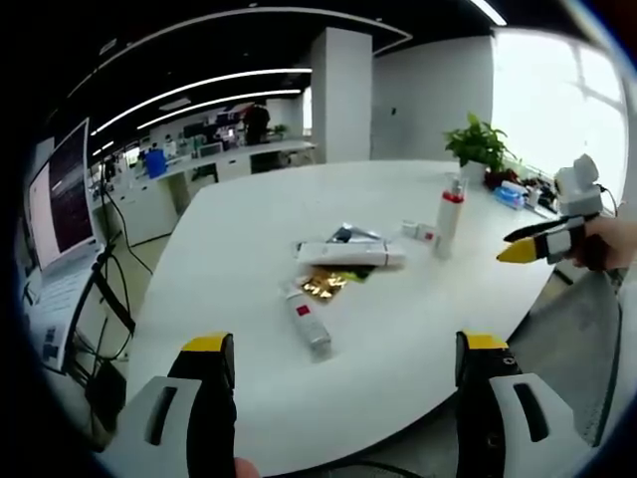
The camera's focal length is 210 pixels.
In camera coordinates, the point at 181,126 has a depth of 3734 mm.
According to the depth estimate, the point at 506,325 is 235 mm from the camera.
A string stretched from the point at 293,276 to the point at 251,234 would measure 197 mm.
